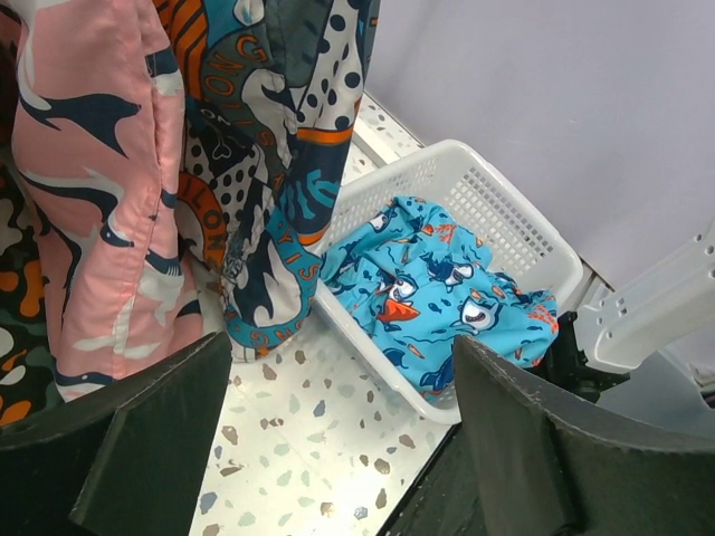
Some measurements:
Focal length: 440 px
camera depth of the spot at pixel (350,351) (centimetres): 50
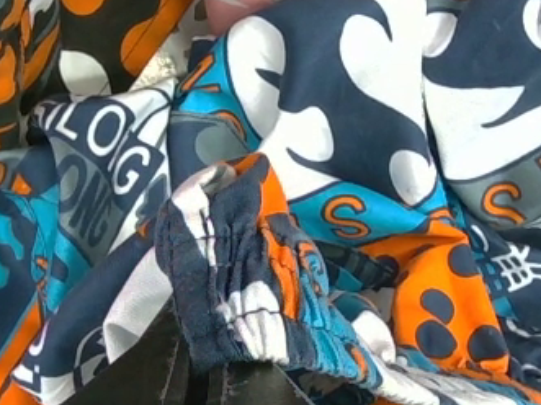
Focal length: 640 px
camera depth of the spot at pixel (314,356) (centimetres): 10
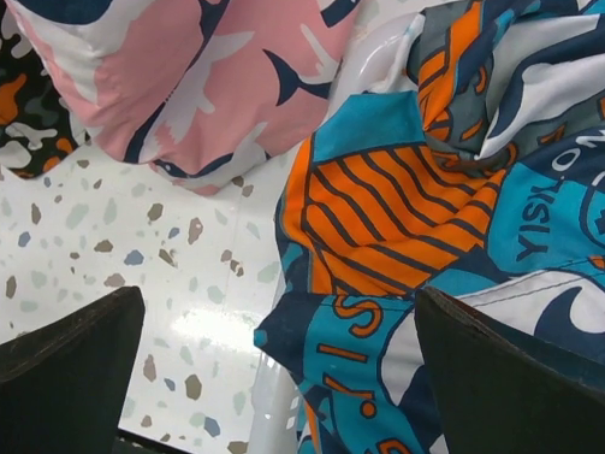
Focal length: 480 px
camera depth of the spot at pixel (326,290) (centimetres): 19
